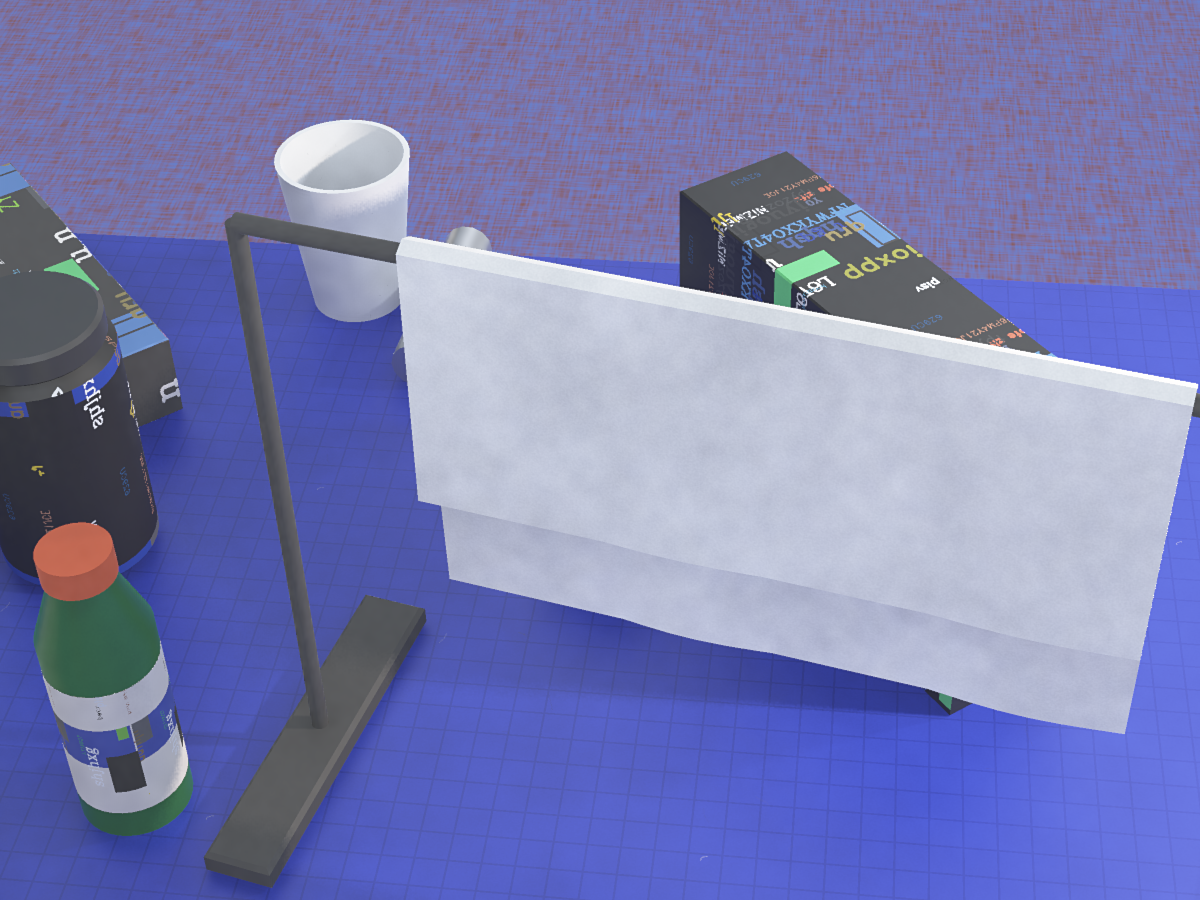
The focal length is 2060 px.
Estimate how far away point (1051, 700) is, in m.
0.75
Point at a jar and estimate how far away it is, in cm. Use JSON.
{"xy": [66, 423], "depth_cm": 91.2}
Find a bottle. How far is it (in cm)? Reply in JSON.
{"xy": [108, 685], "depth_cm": 80.8}
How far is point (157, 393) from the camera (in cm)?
106.4
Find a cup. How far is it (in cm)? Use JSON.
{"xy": [348, 210], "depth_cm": 107.4}
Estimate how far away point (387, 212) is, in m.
1.09
